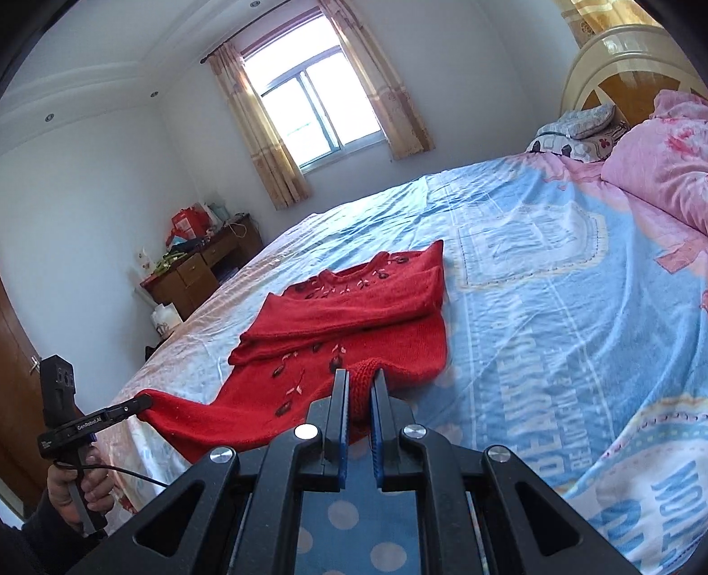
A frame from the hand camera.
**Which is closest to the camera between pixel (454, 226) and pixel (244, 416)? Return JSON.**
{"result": "pixel (244, 416)"}

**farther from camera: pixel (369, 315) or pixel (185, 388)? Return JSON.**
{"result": "pixel (185, 388)"}

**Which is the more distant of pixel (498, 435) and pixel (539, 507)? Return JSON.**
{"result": "pixel (498, 435)"}

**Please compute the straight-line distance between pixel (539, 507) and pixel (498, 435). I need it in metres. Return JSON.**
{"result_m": 0.151}

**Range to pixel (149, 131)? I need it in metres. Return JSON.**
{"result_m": 1.883}

